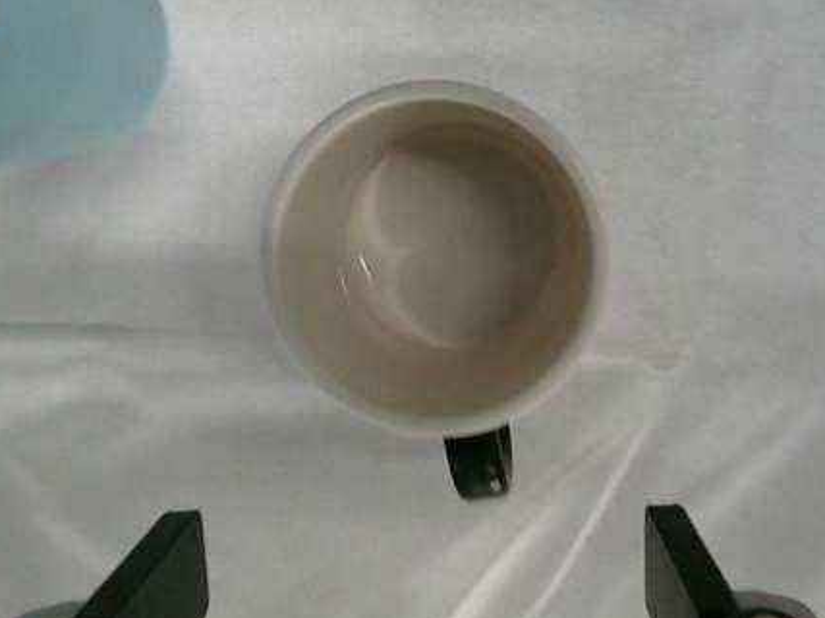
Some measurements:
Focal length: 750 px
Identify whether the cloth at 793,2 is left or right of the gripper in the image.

right

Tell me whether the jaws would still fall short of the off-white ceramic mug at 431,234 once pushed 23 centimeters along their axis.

no

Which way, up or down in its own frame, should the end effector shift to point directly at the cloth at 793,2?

up

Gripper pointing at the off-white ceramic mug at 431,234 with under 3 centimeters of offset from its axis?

no

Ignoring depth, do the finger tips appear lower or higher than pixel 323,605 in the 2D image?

higher

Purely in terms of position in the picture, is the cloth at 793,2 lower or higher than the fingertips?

higher

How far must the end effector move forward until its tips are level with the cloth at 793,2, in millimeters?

112 millimeters

